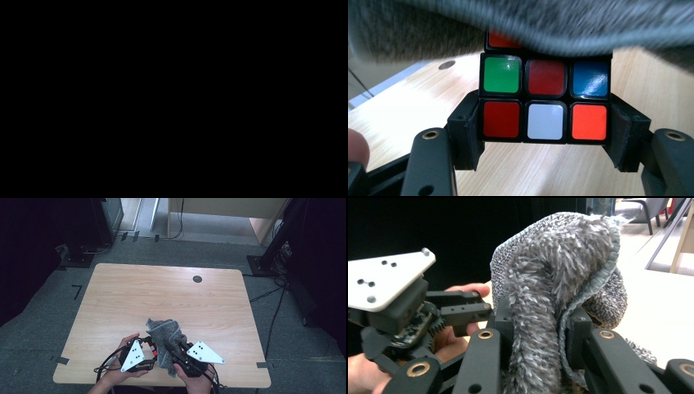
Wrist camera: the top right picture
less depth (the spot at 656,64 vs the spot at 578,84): spot at 578,84
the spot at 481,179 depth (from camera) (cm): 20.1
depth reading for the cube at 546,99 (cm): 8.5
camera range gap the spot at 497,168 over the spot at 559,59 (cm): 12.2
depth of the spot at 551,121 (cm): 8.3
